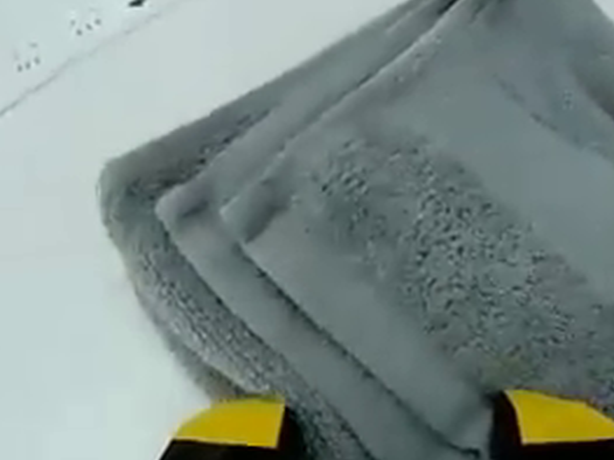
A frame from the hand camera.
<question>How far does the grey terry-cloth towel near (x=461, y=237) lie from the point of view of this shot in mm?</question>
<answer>123 millimetres</answer>
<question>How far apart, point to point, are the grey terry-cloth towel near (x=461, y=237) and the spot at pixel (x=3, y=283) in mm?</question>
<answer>171 millimetres</answer>
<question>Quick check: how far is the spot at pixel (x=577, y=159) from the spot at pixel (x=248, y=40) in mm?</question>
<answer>164 millimetres</answer>
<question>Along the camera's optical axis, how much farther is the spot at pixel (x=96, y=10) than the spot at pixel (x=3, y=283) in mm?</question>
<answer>92 millimetres</answer>
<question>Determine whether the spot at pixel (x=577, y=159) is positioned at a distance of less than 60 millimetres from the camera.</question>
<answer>Nope</answer>
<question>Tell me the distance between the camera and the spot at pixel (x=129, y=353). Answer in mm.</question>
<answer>154 millimetres</answer>
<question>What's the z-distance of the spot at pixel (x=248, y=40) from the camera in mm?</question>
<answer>230 millimetres</answer>
